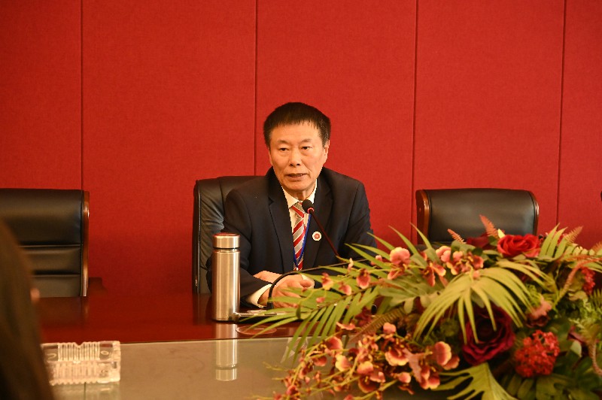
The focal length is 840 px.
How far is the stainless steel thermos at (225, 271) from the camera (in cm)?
214.4
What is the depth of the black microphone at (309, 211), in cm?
219.0
